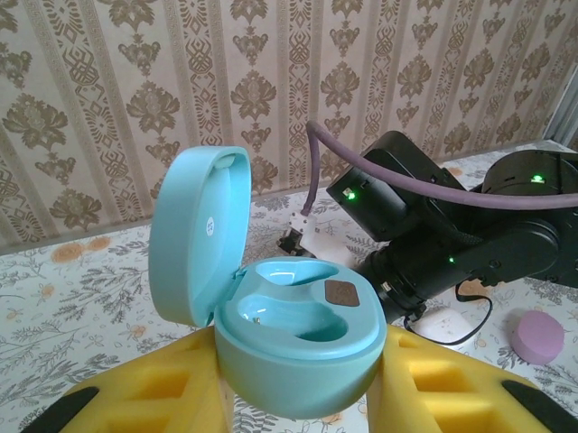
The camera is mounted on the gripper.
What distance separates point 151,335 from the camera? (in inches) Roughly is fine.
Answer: 15 inches.
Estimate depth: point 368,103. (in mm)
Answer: 597 millimetres.
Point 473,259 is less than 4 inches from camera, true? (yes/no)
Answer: No.
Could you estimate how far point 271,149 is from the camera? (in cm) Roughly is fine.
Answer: 58 centimetres.
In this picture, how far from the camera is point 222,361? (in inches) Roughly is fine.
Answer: 3 inches.
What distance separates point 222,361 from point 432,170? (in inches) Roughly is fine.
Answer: 9 inches.
